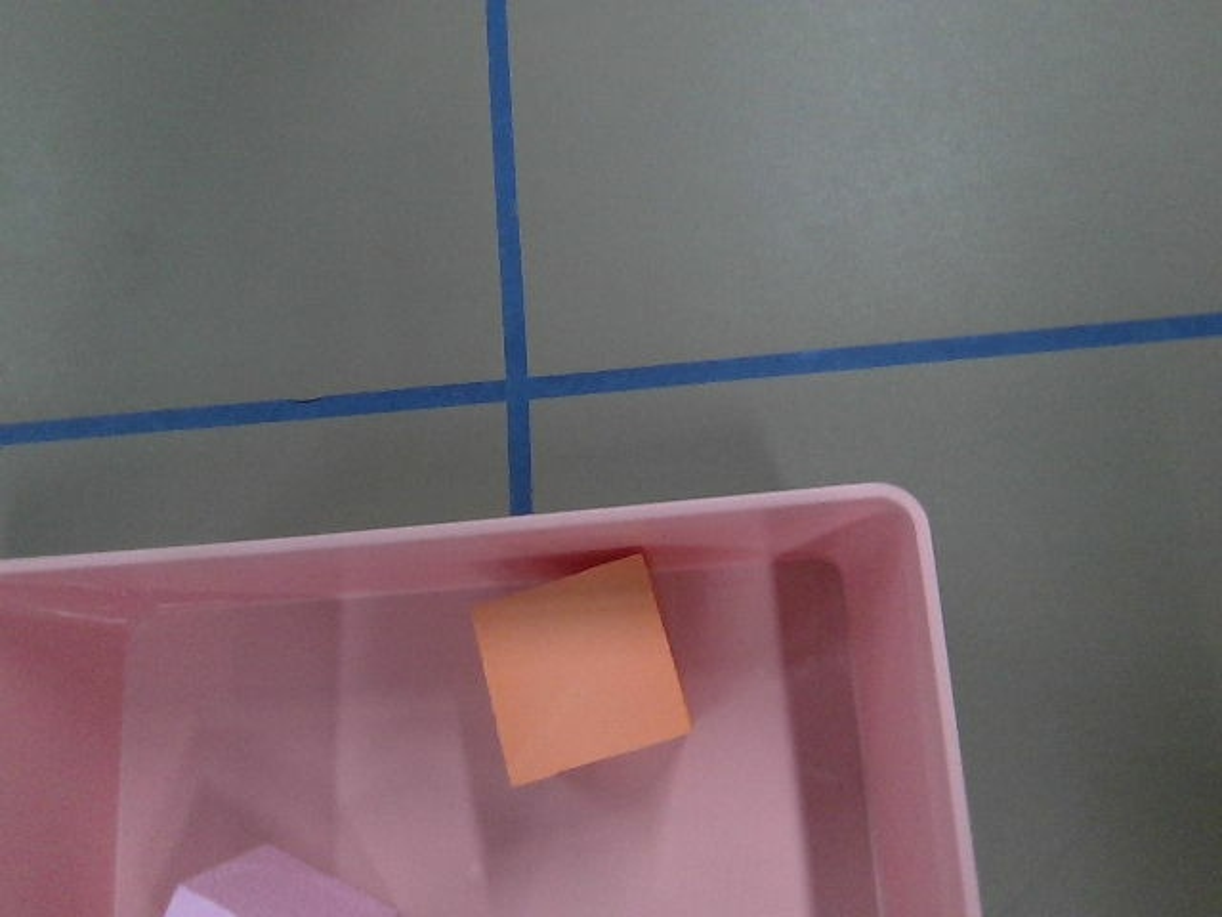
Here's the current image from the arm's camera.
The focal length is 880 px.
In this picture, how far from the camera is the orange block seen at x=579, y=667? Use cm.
~29.7 cm
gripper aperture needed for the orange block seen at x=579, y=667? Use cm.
~6.2 cm
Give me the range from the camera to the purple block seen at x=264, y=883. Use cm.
~32.1 cm
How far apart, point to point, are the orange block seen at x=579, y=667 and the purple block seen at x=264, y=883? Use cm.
~14.6 cm
